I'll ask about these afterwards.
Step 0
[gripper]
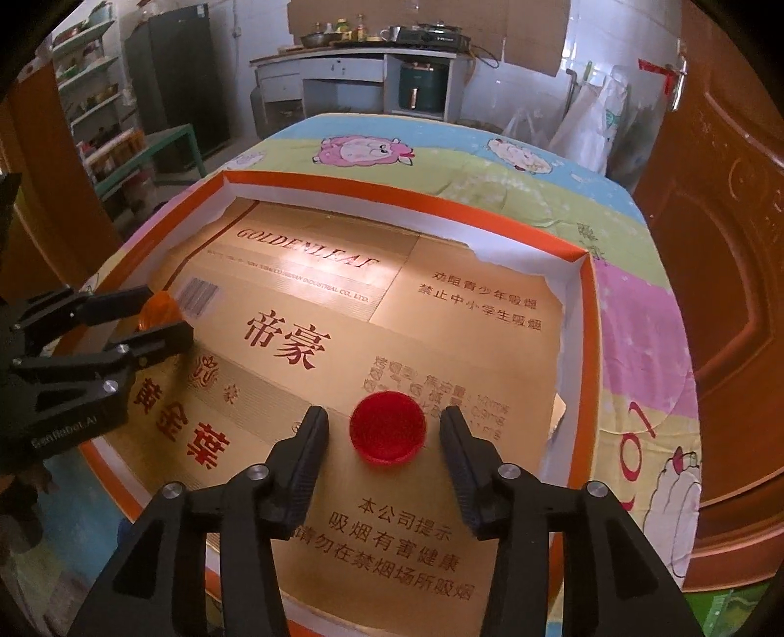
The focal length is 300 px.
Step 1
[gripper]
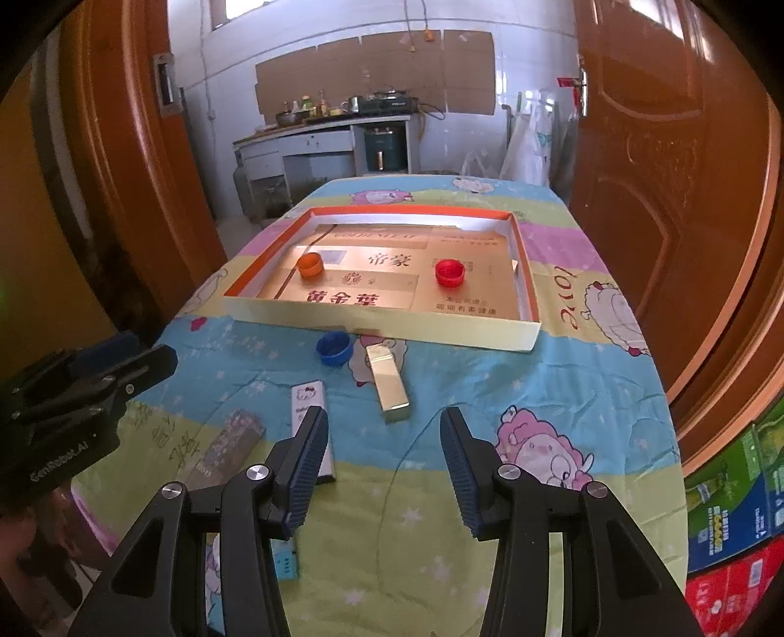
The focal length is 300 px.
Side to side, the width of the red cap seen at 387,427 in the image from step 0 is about 3.0 centimetres.
